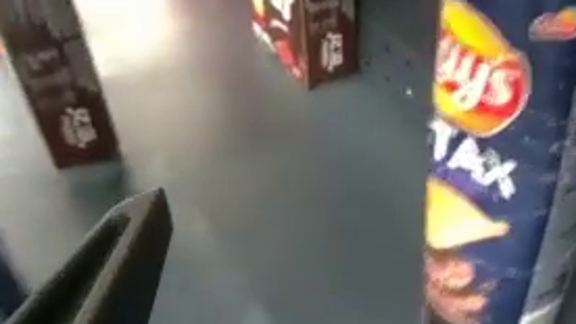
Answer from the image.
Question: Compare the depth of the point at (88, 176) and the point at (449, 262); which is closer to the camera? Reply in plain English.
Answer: When the point at (88, 176) and the point at (449, 262) are compared by distance to the camera, the closer is the point at (449, 262).

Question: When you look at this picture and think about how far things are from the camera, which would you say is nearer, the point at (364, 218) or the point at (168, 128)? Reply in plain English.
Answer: Comparing how far the point at (364, 218) and the point at (168, 128) are from the camera, the nearer is the point at (364, 218).

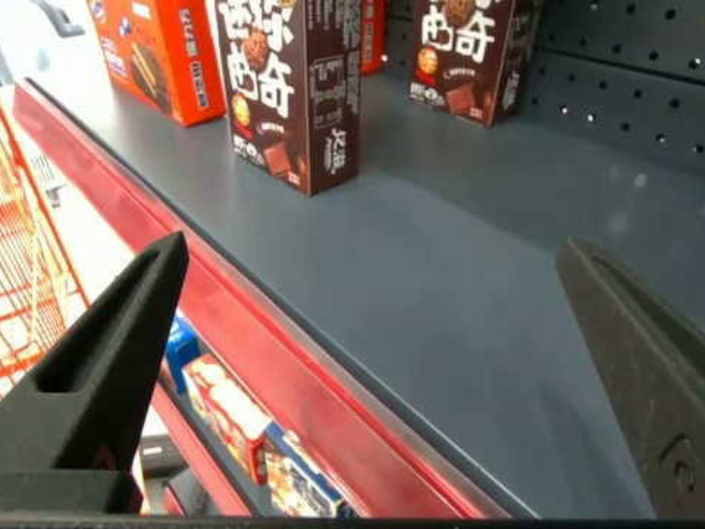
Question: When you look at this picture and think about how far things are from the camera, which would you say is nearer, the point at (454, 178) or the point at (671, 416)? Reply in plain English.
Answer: Comparing how far the point at (454, 178) and the point at (671, 416) are from the camera, the nearer is the point at (671, 416).

